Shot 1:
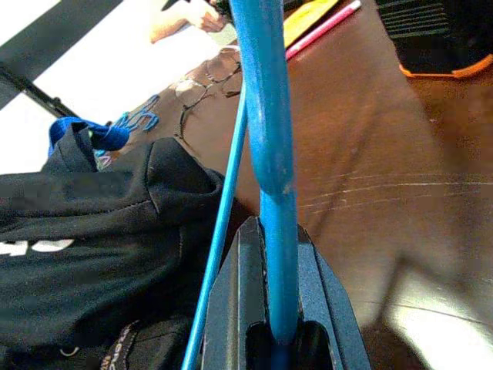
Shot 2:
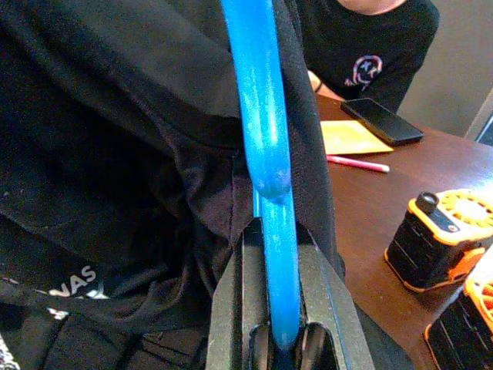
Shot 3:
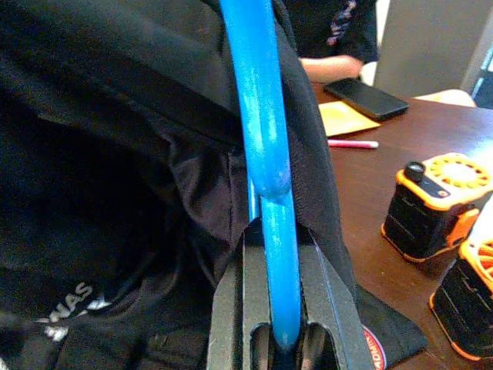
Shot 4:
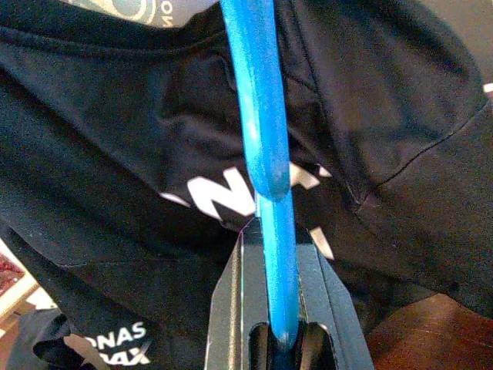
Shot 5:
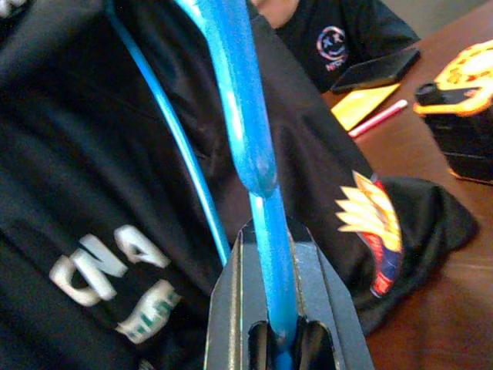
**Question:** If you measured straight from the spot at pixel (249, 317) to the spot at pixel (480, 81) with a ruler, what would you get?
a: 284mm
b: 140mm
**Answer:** a

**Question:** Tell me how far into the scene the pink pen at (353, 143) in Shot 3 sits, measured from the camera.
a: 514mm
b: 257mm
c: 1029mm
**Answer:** a

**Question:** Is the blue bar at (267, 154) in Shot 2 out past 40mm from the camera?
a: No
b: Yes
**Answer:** b

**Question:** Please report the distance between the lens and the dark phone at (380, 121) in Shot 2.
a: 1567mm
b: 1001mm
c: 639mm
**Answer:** c

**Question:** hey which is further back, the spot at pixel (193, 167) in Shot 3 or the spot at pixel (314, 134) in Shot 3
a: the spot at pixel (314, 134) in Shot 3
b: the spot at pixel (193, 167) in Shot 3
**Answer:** b

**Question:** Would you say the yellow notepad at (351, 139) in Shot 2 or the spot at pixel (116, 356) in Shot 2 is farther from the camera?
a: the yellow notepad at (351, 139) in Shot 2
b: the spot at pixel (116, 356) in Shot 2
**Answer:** a

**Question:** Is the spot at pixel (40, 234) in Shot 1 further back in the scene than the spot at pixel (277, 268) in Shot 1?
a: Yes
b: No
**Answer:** a

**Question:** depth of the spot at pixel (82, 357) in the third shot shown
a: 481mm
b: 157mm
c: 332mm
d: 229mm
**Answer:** d

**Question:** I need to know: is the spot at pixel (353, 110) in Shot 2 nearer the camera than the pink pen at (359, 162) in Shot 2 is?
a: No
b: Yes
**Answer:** a

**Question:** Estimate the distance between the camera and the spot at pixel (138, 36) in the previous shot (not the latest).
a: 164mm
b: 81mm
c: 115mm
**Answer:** c

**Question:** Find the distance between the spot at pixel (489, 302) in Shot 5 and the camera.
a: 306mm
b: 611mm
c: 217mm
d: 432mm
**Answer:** c

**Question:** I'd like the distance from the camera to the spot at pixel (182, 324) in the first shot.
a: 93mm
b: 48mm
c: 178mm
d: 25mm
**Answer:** c

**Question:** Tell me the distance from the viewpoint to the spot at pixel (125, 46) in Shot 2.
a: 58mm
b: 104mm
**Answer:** b

